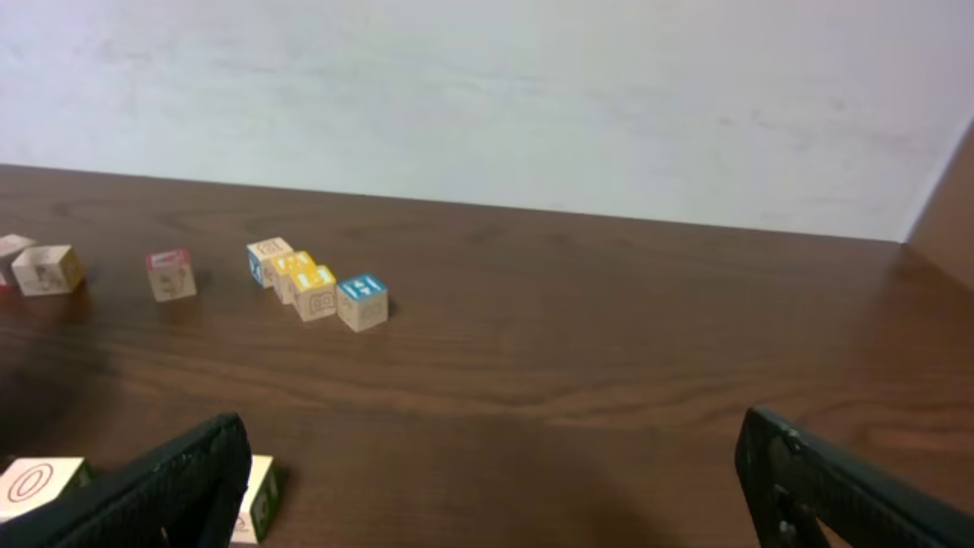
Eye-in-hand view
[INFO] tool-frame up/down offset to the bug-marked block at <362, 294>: 0.101m down
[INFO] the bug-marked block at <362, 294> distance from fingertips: 0.297m
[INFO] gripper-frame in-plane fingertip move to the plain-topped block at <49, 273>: 0.339m left / 0.088m down
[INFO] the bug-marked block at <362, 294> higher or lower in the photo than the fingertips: higher
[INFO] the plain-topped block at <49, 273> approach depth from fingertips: 0.271m
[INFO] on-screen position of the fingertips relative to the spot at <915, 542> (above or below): above
